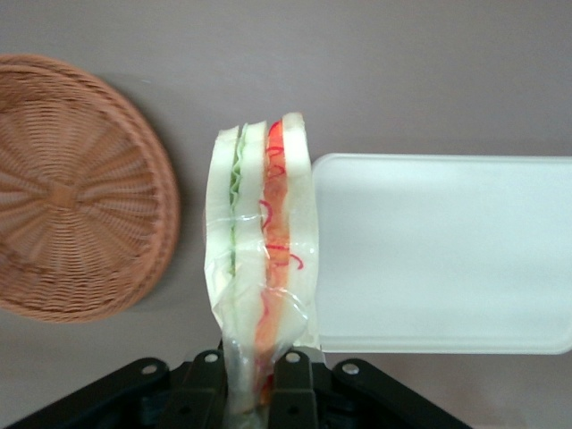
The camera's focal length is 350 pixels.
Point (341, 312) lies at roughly 464 mm from the camera.
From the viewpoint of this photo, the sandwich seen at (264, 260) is 137 mm away.
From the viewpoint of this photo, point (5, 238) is 422 mm away.
